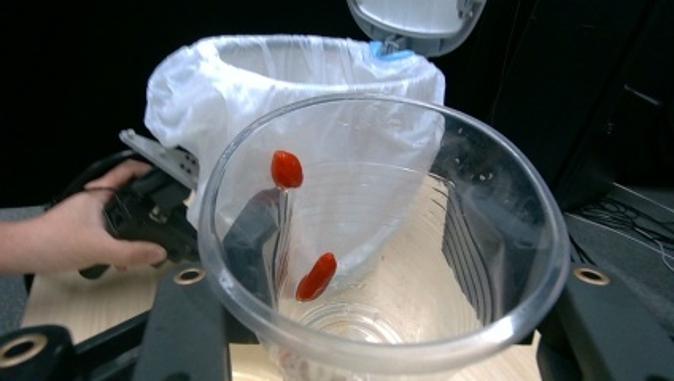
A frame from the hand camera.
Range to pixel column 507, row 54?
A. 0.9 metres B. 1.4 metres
B
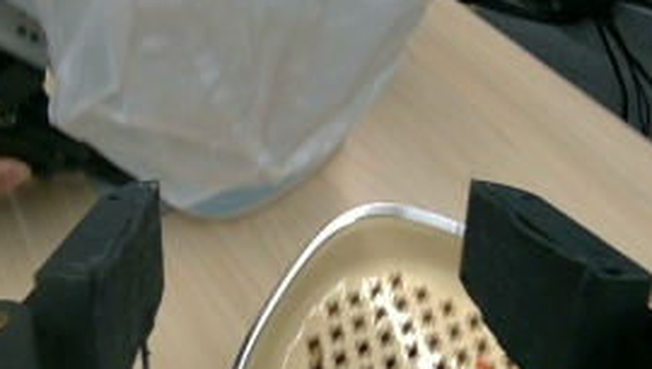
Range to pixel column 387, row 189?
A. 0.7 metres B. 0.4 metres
B
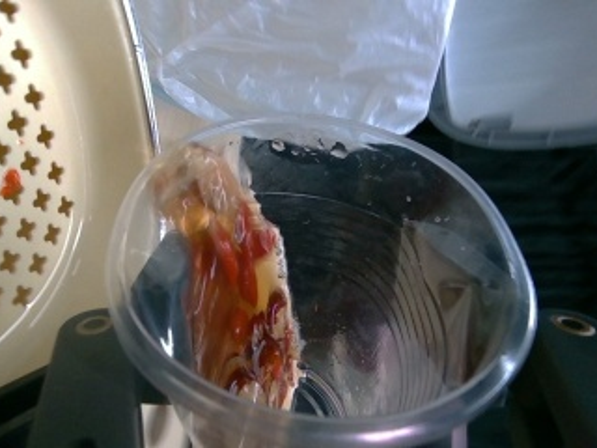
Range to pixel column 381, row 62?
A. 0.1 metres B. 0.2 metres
B
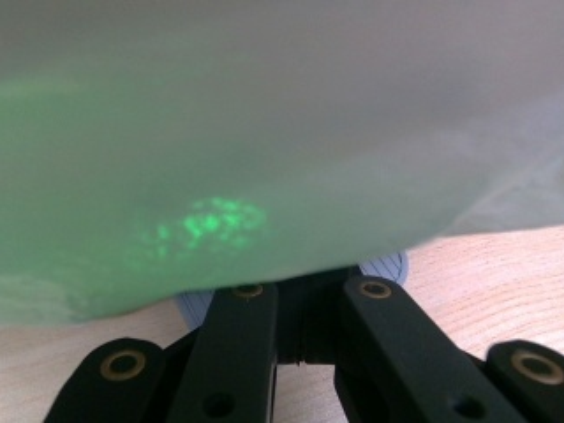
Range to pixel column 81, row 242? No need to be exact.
0.1 metres
